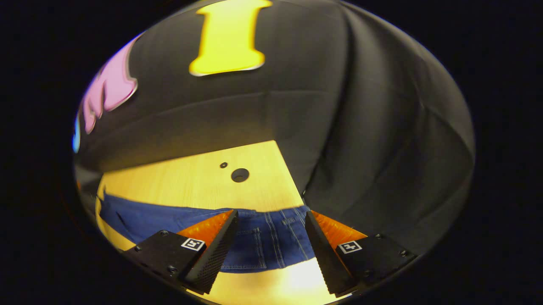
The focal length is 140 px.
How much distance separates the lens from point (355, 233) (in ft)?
0.260

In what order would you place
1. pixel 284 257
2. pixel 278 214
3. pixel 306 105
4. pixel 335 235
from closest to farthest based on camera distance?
pixel 335 235
pixel 284 257
pixel 278 214
pixel 306 105

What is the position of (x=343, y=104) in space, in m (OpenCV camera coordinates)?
(0.241, -0.196, 0.384)

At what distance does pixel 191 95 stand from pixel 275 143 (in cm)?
32.1

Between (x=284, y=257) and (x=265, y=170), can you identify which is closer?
(x=284, y=257)

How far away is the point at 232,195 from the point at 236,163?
0.124 meters

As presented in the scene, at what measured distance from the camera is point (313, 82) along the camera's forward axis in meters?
0.311

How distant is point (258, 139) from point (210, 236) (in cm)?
37.2

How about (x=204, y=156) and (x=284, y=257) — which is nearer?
(x=284, y=257)

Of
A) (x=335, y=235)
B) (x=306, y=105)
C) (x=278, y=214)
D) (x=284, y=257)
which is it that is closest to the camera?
(x=335, y=235)

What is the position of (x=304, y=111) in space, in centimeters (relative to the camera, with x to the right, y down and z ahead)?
(9.8, -15.3, 38.1)

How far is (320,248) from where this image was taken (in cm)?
7.7

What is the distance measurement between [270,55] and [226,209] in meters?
0.412

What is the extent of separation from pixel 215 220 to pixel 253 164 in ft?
0.928

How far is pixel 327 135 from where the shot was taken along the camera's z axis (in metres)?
0.479

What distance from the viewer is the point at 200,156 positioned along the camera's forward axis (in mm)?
428

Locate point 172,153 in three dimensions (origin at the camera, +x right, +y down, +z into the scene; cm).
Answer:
(-36.1, -0.9, 39.1)

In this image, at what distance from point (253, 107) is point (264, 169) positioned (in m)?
0.197

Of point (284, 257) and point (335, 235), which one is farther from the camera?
point (284, 257)

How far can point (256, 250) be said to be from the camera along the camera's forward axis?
0.192 m

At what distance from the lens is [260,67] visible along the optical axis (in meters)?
0.251

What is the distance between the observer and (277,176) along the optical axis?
353 millimetres

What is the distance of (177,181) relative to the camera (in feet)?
1.098
